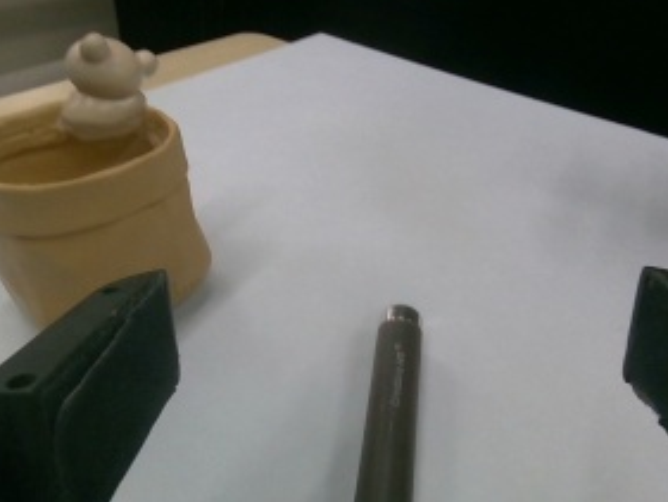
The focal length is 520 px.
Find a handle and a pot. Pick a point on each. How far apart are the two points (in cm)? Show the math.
Handle: pixel (388, 427), depth: about 17.8 cm
Pot: pixel (77, 208), depth: about 16.9 cm
Difference in the image plane: about 12.7 cm
Depth difference = 17.8 - 16.9 = 0.9 cm
Straight-line distance = sqrt(difference in the image plane^2 + depth difference^2) = sqrt(12.7^2 + 0.9^2) = 12.7 cm
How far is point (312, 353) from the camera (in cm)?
22.2
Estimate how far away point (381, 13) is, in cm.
118.7
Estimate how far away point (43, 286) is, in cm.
18.3
